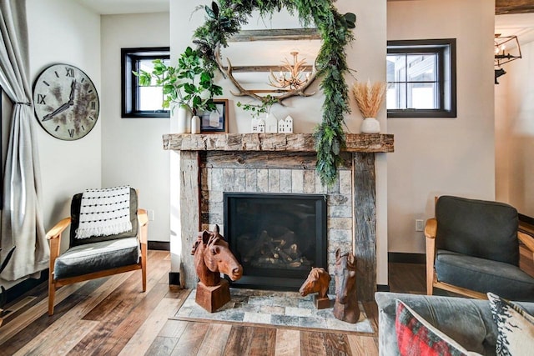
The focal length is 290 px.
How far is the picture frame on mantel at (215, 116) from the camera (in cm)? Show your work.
Edges: (214, 99), (214, 132)
True size ≈ 29.8 cm
Size in the image = 132 − 99 = 33 px
Distance from the camera = focal length × true size ÷ size in the image = 290 × 29.8 ÷ 33 = 261.9 cm
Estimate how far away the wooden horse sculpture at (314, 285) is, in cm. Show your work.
Edges: (317, 267), (317, 309)
True size ≈ 32.8 cm
Size in the image = 309 − 267 = 42 px
Distance from the camera = focal length × true size ÷ size in the image = 290 × 32.8 ÷ 42 = 226.5 cm
